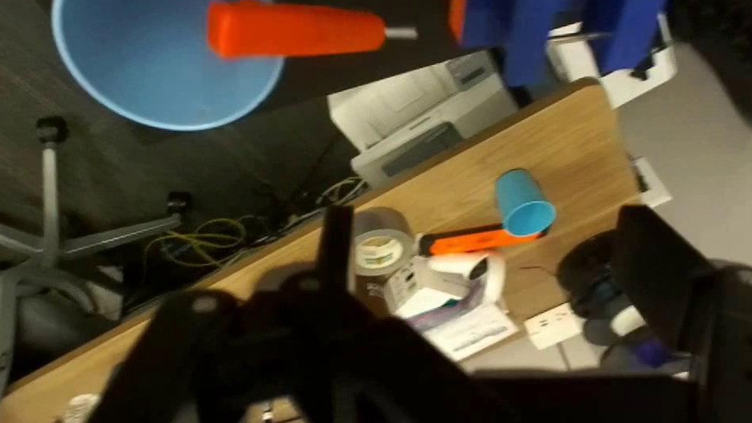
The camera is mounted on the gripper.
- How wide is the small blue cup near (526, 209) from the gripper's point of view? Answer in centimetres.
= 6.9
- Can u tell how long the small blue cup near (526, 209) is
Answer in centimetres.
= 10.0
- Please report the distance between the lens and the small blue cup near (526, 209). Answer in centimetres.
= 84.8
